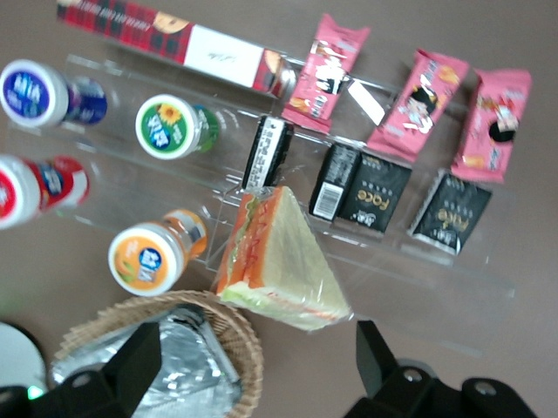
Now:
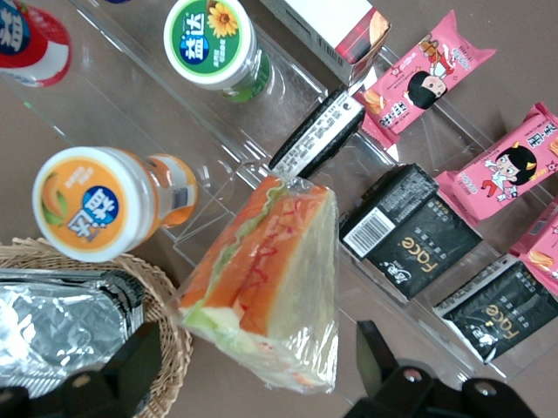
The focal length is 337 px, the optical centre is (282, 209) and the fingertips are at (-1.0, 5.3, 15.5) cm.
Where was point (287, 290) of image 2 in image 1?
[270, 258]
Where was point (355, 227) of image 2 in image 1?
[317, 201]
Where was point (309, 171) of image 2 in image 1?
[270, 178]
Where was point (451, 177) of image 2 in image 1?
[380, 131]
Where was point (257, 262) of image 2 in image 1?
[250, 251]
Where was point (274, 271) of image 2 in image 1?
[260, 252]
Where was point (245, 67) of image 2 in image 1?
[196, 133]
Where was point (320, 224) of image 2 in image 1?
[283, 212]
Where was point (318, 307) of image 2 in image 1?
[305, 264]
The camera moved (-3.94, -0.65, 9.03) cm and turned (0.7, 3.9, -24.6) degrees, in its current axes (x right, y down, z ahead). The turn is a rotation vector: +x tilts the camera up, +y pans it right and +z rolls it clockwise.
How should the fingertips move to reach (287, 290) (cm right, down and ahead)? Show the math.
In image 1: (270, 258)
Lens distortion: small
Without the rotation = (270, 258) rotated by (-0.7, -3.9, 24.6) degrees = (227, 248)
Parallax in x = 227 - 287 = -60 px
Pixels from centre = 227 - 282 = -55 px
Depth = (focal length · move right - pixels from centre · move ahead) / parallax = (337 · (-3.94) - (-55) · 9.03) / (-60) = (-1327.78 - (-496.65)) / (-60) = -831.13 / (-60) = 13.9 cm
Right of the camera = (x - centre x) · depth / focal length = (287 - 282) · 13.9 / 337 = 0.2 cm
Down from the camera = (y - centre y) · depth / focal length = (290 - 209) · 13.9 / 337 = 3.3 cm
Offset = (right, down, depth) - fingertips = (0.2, 3.3, 13.9) - (-1.0, 5.3, 15.5) = (1.2, -2.0, -1.6) cm
Would the fingertips close on that exact spot? no
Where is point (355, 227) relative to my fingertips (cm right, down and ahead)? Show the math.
In image 1: (317, 201)
Lens distortion: small
Without the rotation = (317, 201) rotated by (-0.7, -3.9, 24.6) degrees = (294, 215)
Parallax in x = 294 - 355 = -61 px
Pixels from centre = 294 - 282 = 12 px
Depth = (focal length · move right - pixels from centre · move ahead) / parallax = (337 · (-3.94) - 12 · 9.03) / (-61) = (-1327.78 - 108.36) / (-61) = -1436.14 / (-61) = 23.5 cm
Right of the camera = (x - centre x) · depth / focal length = (355 - 282) · 23.5 / 337 = 5.1 cm
Down from the camera = (y - centre y) · depth / focal length = (227 - 209) · 23.5 / 337 = 1.3 cm
Offset = (right, down, depth) - fingertips = (5.1, 1.3, 23.5) - (-1.0, 5.3, 15.5) = (6.1, -4.0, 8.0) cm
Would the fingertips close on that exact spot? no
